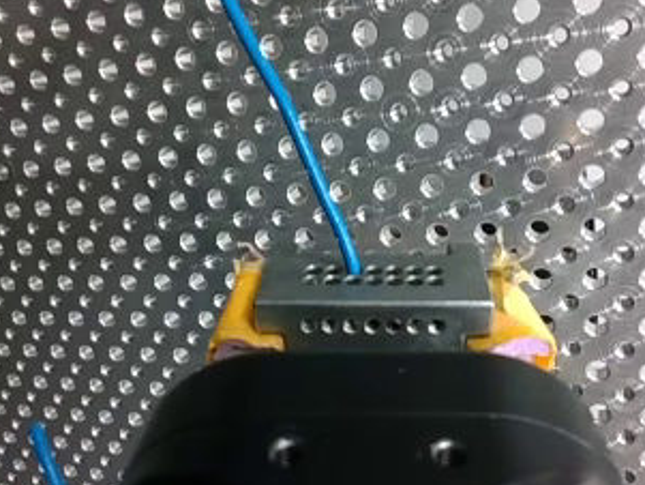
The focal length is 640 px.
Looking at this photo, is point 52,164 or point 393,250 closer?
point 393,250

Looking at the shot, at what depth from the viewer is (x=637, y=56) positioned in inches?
8.21

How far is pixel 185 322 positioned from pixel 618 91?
216 mm

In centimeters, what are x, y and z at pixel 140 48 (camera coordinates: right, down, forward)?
(-7.5, -8.1, 28.0)

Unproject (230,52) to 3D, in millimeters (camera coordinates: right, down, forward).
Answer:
(-37, -76, 266)

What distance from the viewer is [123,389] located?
348 millimetres

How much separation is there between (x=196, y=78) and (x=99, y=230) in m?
0.094

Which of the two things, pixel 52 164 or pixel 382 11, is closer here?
pixel 382 11

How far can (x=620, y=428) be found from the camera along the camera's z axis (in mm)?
252

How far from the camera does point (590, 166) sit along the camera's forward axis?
0.740 feet

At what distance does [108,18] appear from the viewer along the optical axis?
281 millimetres

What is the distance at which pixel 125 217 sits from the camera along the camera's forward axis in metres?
0.310

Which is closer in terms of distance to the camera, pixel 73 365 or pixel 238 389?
pixel 238 389

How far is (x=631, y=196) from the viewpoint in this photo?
0.224 m

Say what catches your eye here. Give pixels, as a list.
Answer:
- blue cable (288,112)
- grey connector (369,280)

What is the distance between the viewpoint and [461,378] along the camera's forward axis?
84 mm

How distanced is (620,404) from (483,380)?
19.7cm

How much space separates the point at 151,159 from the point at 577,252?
0.608 ft
